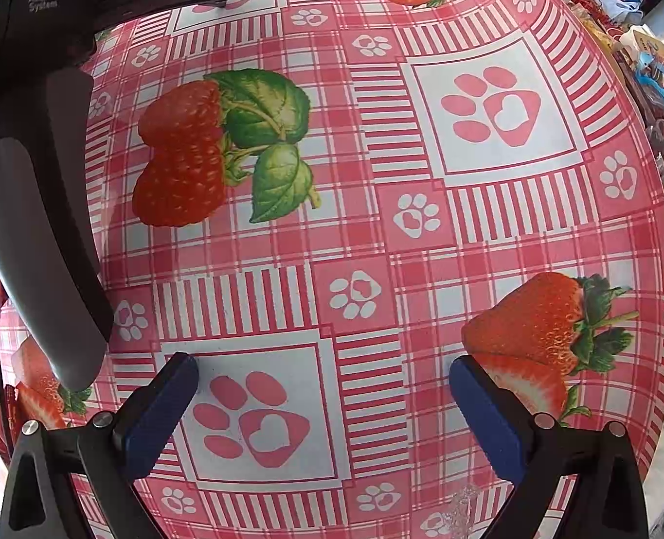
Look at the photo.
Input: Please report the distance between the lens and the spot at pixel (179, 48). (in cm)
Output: 17.3 cm
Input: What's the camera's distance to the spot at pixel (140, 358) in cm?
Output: 14.6 cm
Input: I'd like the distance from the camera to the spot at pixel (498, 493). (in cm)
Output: 14.1 cm
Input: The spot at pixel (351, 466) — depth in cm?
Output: 14.4 cm
